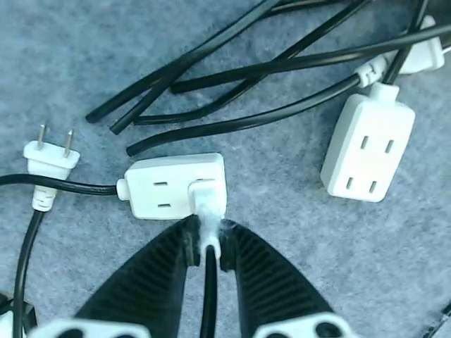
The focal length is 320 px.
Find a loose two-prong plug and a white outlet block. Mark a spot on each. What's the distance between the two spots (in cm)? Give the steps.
Loose two-prong plug: pixel (49, 158), depth: about 16.6 cm
White outlet block: pixel (158, 189), depth: about 16.0 cm
Offset in the image plane: about 6.0 cm
Depth offset = 16.6 - 16.0 = 0.6 cm
Total distance = sqrt(offset in the image plane^2 + depth offset^2) = sqrt(6.0^2 + 0.6^2) = 6.0 cm
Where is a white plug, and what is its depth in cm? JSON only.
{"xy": [207, 191], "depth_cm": 15.1}
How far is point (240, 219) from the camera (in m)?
0.186
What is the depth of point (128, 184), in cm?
16.1
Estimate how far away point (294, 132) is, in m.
0.169
